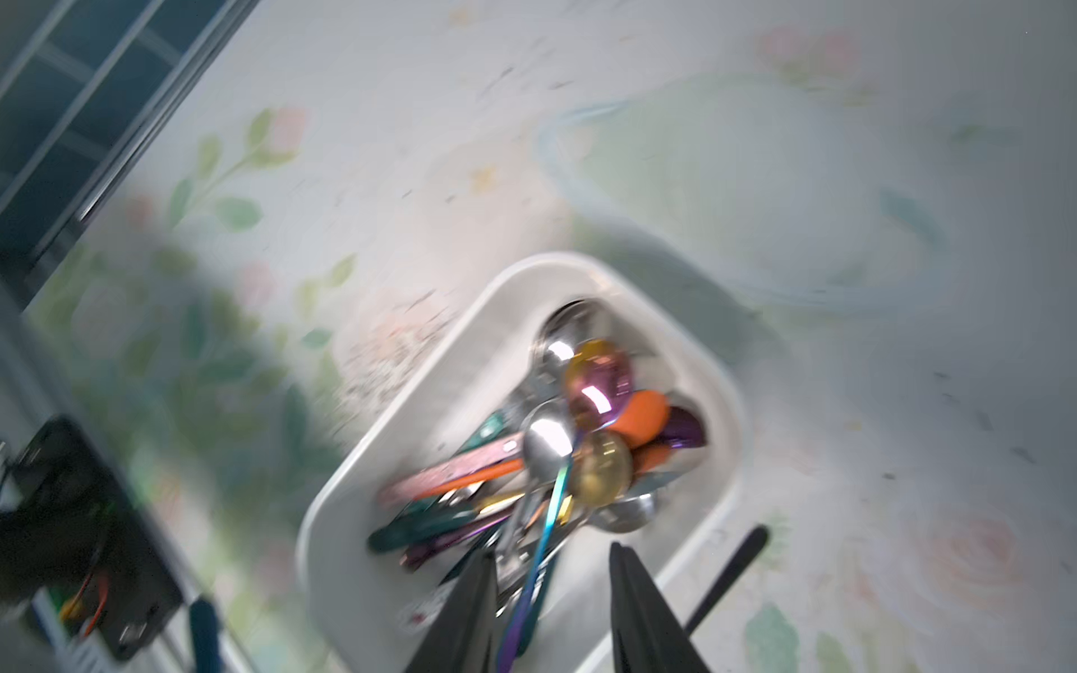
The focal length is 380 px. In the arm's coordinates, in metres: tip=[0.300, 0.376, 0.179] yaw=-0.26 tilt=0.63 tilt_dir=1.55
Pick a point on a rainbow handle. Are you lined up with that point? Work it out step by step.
Rainbow handle: pixel (546, 525)
Where the gripper would land if lowered vertically: (581, 474)
Offset right in the image ~ -0.023 m
Offset up in the image ~ -0.032 m
Image right, in the arm's axes = (cos(yaw), sin(yaw)) = (cos(-0.26), sin(-0.26)) = (0.966, -0.257)
Image up, in the arm's axes = (-sin(yaw), cos(yaw)) = (0.257, 0.966)
Move = offset right * image right + offset up * image up = -0.023 * (0.966, -0.257) + (-0.032) * (0.257, 0.966) = (-0.030, -0.025) m
Goal = tip + move = (0.300, 0.376) + (-0.030, -0.025) = (0.270, 0.351) m
Distance to move = sqrt((-0.030)**2 + (-0.025)**2) = 0.039 m
Lined up (within 0.02 m)? 0.039 >= 0.02, so no
